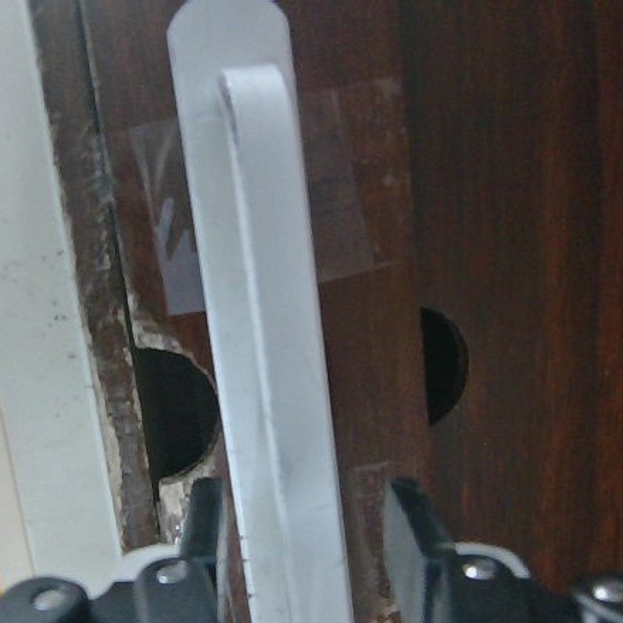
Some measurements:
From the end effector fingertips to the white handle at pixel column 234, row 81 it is 10 centimeters.
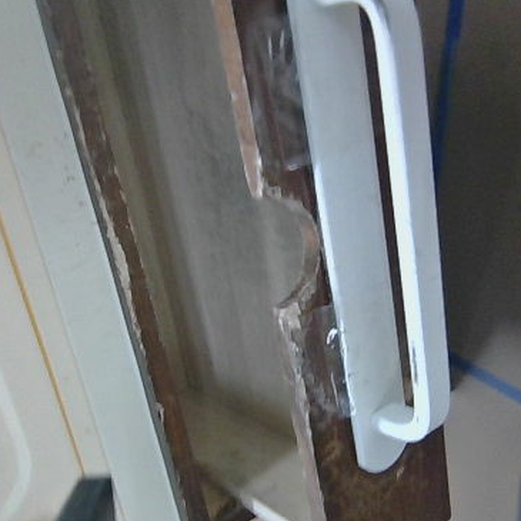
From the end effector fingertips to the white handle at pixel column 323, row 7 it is 14 centimeters.
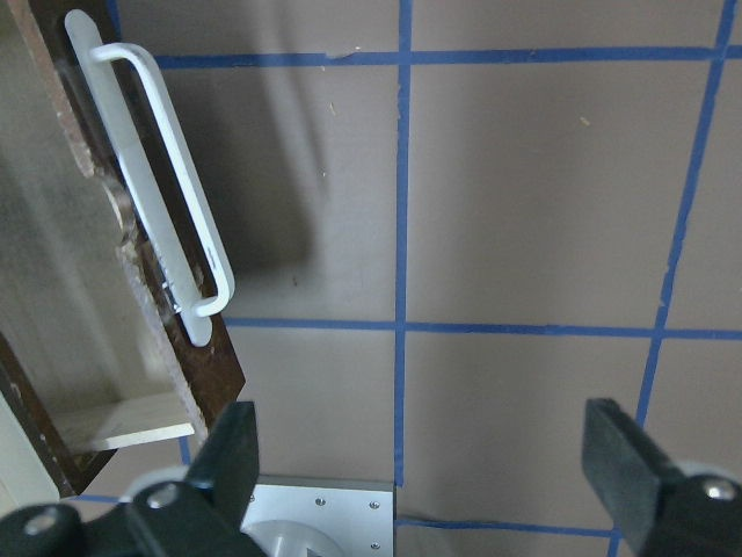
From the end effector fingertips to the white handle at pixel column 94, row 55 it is 27 centimeters.
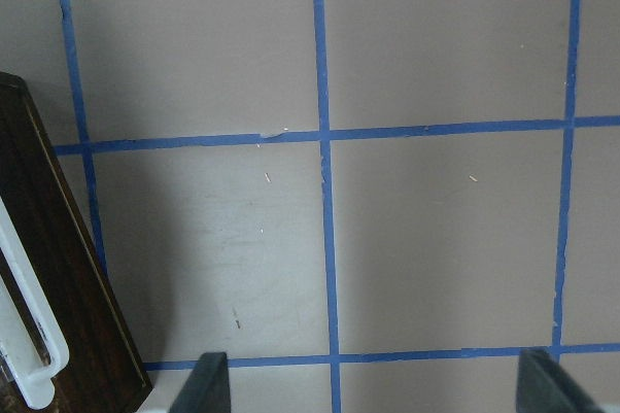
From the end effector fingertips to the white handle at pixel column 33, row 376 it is 30 centimeters.
